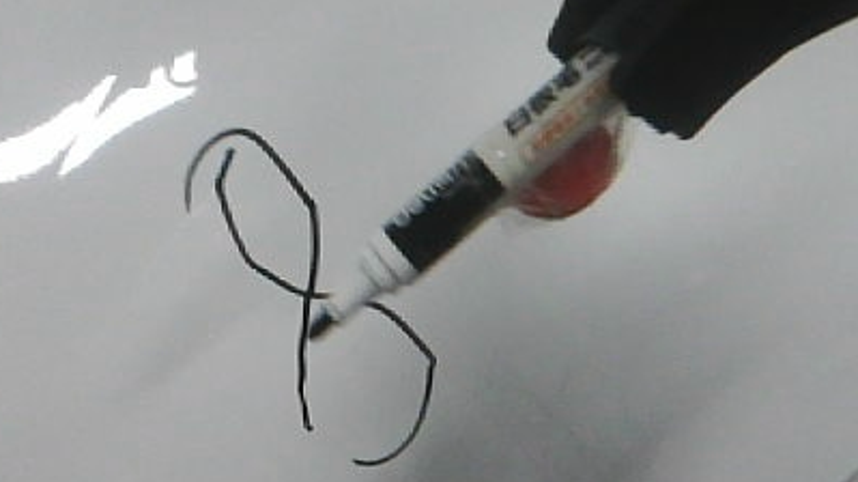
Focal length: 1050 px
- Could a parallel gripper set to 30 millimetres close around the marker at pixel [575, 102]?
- Yep
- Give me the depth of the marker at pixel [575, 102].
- 23.4 centimetres
